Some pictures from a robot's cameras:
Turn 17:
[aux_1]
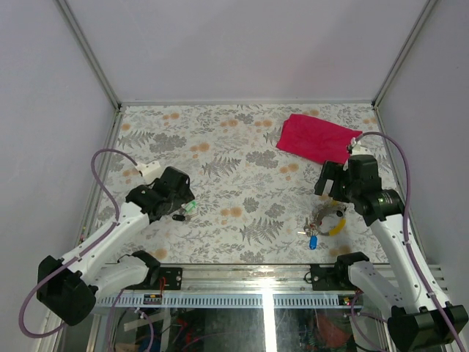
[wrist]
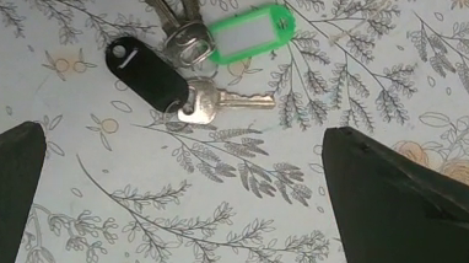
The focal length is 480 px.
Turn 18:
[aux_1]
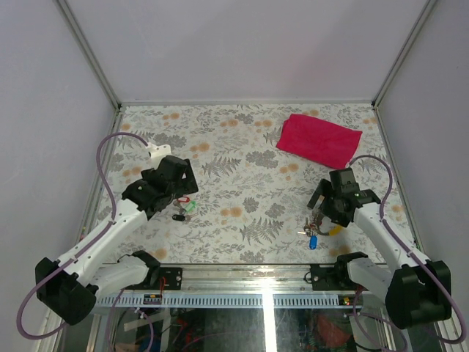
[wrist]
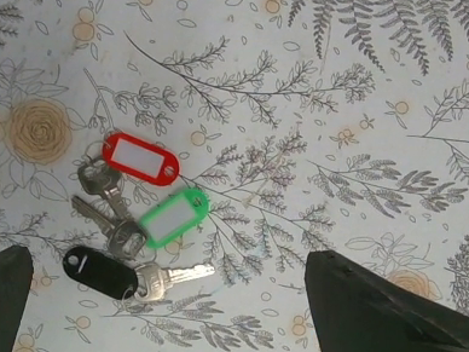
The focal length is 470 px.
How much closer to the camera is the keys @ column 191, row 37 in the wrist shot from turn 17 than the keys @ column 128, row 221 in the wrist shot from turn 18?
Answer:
0.046 meters.
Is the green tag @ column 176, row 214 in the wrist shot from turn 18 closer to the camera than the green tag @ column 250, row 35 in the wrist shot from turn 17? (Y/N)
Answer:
N.
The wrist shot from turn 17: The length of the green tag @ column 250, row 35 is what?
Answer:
0.042 meters.
